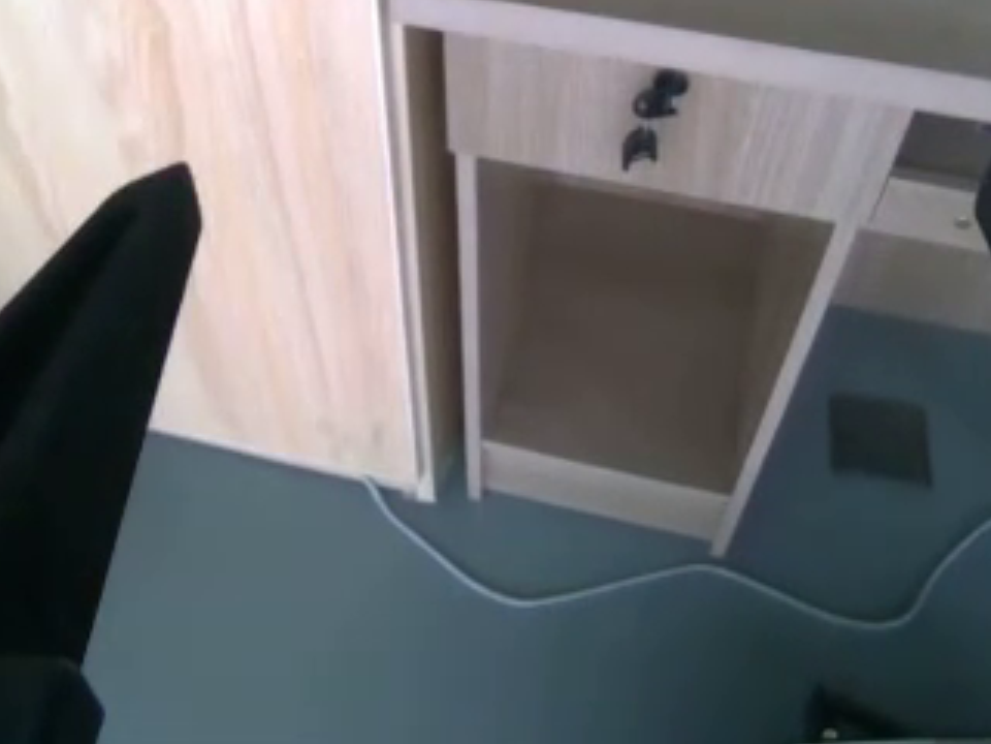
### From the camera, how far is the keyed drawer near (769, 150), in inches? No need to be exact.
Roughly 25 in.

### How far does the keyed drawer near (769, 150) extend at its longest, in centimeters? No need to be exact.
around 27 cm

